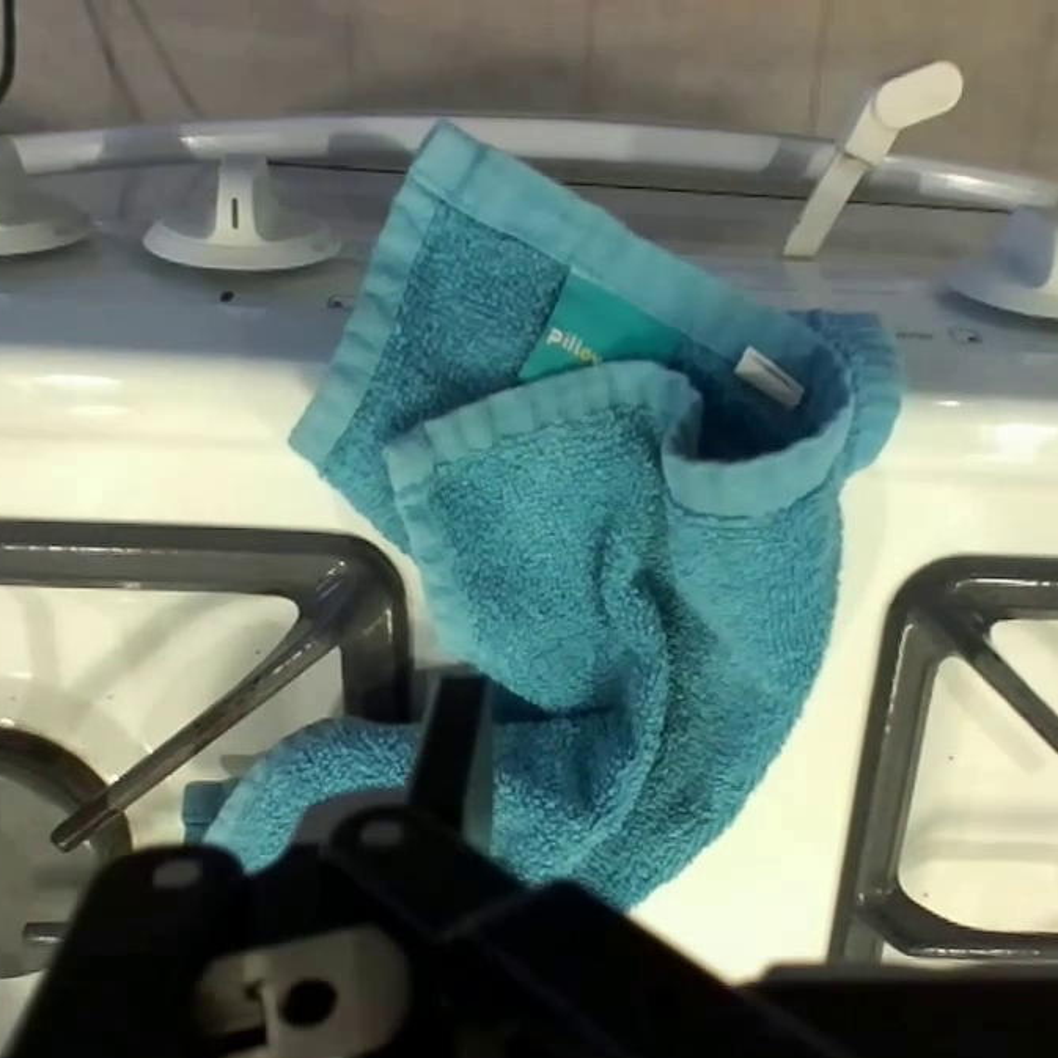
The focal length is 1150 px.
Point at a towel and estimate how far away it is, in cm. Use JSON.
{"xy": [590, 426], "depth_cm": 27.4}
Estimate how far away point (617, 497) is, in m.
0.28
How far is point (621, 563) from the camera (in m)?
0.28
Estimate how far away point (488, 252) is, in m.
0.27
